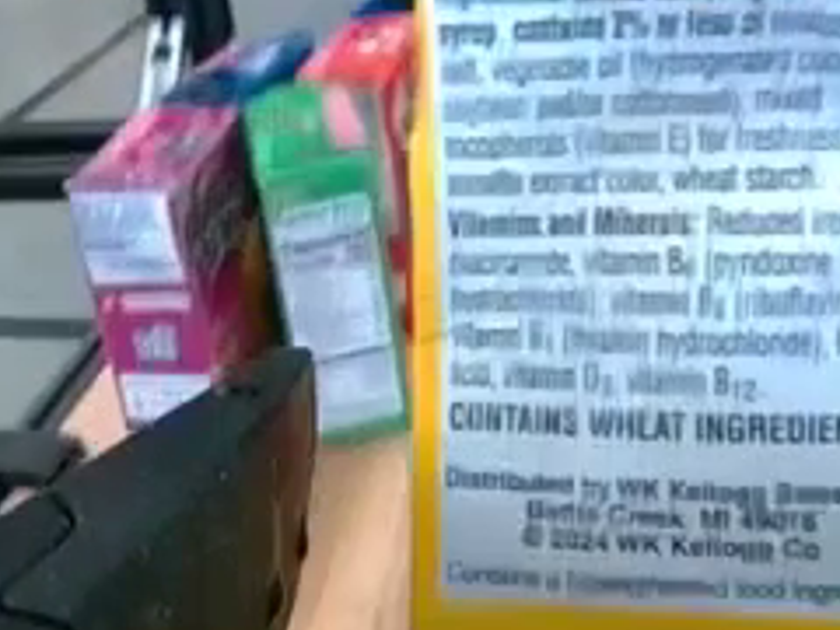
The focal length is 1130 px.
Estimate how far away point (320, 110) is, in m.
0.421
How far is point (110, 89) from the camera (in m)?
2.913
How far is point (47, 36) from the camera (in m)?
3.142
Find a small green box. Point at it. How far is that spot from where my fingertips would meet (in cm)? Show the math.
Where the fingertips would meet: pixel (576, 389), depth ≈ 10.9 cm
Small green box: pixel (309, 124), depth ≈ 41.3 cm
Forward = object depth − fingertip depth = 41.3 − 10.9 = 30.4 cm
Right of the fingertips ≈ -6.8 cm
Down from the fingertips ≈ -4.5 cm
Distance = √(forward² + right² + down²) = √(30.4² + (-6.8)² + (-4.5)²) = 31.5 cm
